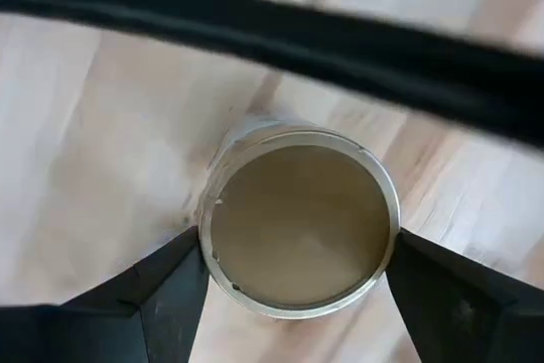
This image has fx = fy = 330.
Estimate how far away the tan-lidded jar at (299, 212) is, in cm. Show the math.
True span: about 5.8 cm
Edge pixels: (266, 314), (327, 130)
Span in pixels = sqrt((327 - 266)^2 + (314 - 130)^2) = 194 px
Distance = focal length * true span / span in pixels = 330 * 5.8 / 194 = 9.9 cm
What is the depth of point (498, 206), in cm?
21.6
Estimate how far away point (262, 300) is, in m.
0.100
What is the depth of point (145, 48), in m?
0.181
